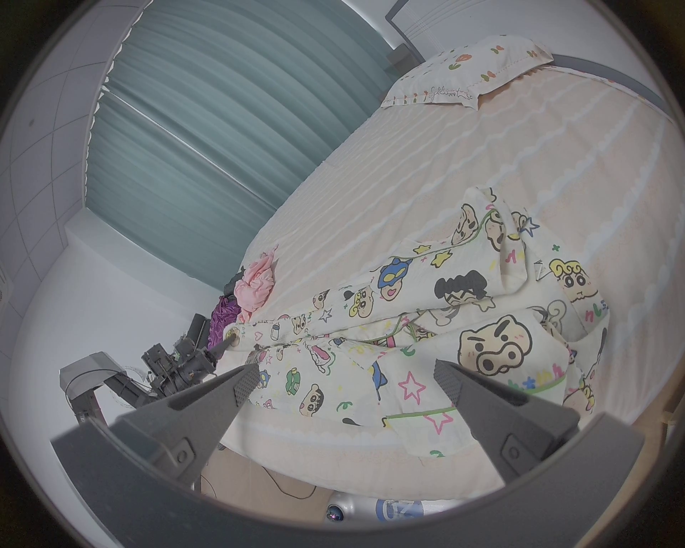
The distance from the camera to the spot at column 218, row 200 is 151 centimeters.
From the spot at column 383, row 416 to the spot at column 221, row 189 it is 198 centimeters.
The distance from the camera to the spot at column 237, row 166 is 132 centimeters.
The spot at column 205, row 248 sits 187 centimeters from the camera.
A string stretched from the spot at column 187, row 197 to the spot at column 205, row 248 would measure 65 centimeters.
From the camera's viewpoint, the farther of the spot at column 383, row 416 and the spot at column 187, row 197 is the spot at column 187, row 197.
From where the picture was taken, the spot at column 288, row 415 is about 24 centimeters away.
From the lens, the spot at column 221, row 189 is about 144 centimeters away.
